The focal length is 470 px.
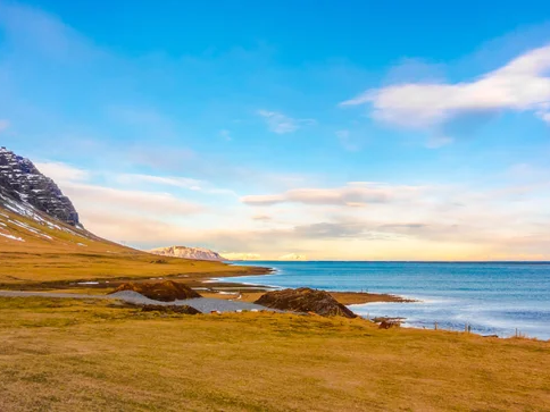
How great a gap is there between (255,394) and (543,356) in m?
20.7

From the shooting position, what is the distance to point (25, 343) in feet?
77.5

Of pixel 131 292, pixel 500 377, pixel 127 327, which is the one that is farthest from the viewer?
pixel 131 292

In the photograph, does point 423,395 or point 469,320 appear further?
point 469,320

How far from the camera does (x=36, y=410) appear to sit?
12949 mm

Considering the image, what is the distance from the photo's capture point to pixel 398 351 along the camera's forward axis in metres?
28.2

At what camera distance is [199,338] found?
1175 inches

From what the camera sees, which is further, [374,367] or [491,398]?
[374,367]

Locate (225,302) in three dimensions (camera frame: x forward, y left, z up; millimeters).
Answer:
(69660, 7404, -14517)

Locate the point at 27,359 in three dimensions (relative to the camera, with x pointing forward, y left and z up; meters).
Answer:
(18.33, 9.76, -6.07)

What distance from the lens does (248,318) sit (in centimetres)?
4292

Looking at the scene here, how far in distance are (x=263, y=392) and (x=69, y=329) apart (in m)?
18.9

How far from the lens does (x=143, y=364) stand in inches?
780

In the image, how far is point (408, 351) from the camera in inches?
1117

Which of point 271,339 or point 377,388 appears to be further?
point 271,339

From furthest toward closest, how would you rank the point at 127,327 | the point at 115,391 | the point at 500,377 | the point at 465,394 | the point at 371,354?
the point at 127,327, the point at 371,354, the point at 500,377, the point at 465,394, the point at 115,391

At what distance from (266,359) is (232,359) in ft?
5.80

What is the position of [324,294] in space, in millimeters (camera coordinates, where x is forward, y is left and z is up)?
(64946, -6903, -12417)

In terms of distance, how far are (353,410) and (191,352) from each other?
37.2ft

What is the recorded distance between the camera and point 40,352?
21.5 metres

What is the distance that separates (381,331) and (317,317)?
10.8 m

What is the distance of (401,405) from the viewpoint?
1629 cm

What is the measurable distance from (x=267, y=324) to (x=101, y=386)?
24515 millimetres
